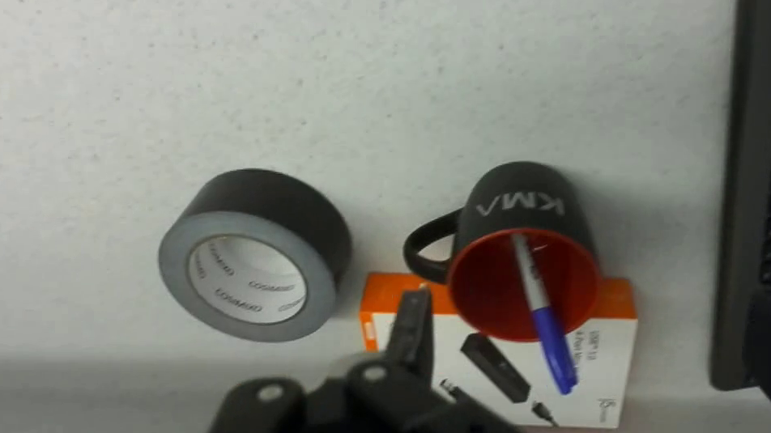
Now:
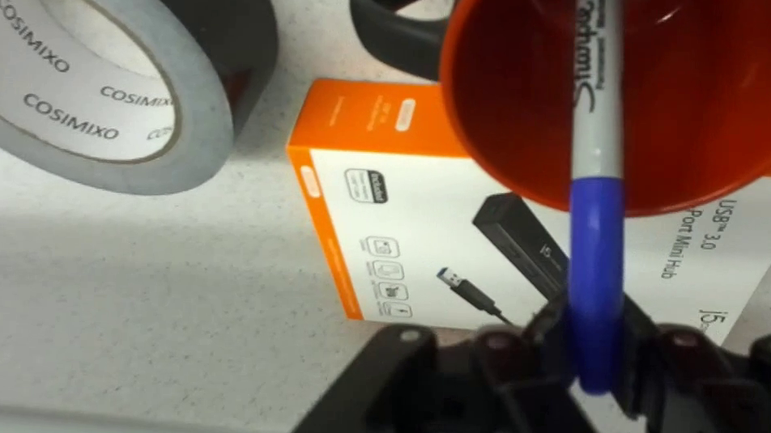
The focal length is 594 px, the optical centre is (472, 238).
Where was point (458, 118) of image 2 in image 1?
[455, 301]
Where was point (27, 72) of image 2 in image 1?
[216, 277]
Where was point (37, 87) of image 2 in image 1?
[221, 285]
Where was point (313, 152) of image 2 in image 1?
[373, 314]
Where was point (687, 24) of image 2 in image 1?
[559, 248]
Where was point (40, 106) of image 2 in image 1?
[222, 295]
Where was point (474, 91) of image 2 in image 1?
[460, 287]
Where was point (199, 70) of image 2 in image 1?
[324, 277]
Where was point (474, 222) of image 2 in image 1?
[461, 349]
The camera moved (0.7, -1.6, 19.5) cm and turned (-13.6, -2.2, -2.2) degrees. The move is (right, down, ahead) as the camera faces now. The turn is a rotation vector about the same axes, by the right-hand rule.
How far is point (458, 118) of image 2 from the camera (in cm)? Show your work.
Match in image 1: (455, 301)
Lens distortion: small
With the camera's turn undone = (455, 301) rotated by (13.6, 2.2, 2.2) degrees = (478, 159)
Parallax in y = 159 - 118 = 41 px
Pixels from centre = 159 - 238 = -79 px
Depth = (focal length × move down - pixels from centre × move ahead) / parallax = (594 × (-1.6) - (-79) × 19.5) / 41 = (-950.4 - (-1540.5)) / 41 = 590.1 / 41 = 14.4 cm
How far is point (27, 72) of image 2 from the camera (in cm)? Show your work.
Match in image 1: (216, 277)
Lens distortion: small
With the camera's turn undone = (216, 277) rotated by (13.6, 2.2, 2.2) degrees = (241, 126)
Parallax in x = 241 - 27 = 214 px
Pixels from centre = 241 - 472 = -231 px
Depth = (focal length × move right - pixels from centre × move ahead) / parallax = (594 × 0.7 - (-231) × 19.5) / 214 = (415.8 - (-4504.5)) / 214 = 4920.3 / 214 = 23.0 cm
